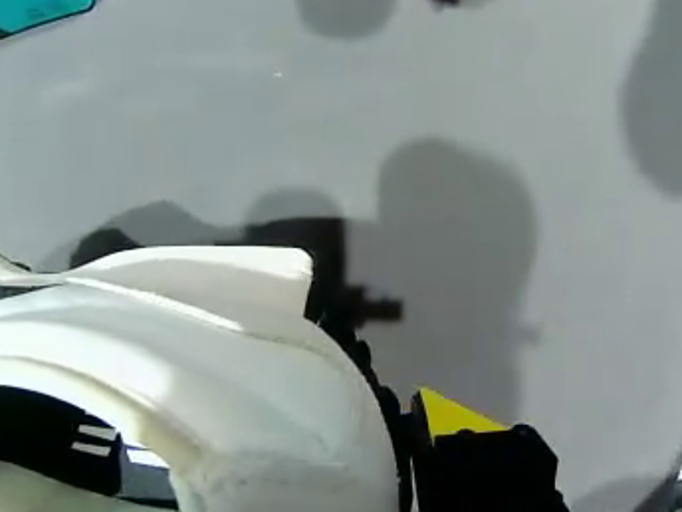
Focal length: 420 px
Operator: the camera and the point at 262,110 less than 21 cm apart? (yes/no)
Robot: no
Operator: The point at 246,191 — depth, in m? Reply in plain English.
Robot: The distance from the camera to the point at 246,191 is 0.298 m.
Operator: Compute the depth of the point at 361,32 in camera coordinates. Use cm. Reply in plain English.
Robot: The range from the camera to the point at 361,32 is 27.7 cm.
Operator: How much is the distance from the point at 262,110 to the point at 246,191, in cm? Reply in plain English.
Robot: A string stretched from the point at 262,110 to the point at 246,191 would measure 6.0 cm.
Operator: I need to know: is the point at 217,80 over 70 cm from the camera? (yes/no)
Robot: no
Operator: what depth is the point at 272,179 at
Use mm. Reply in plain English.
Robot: From the viewpoint of this photo, the point at 272,179 is 295 mm away.
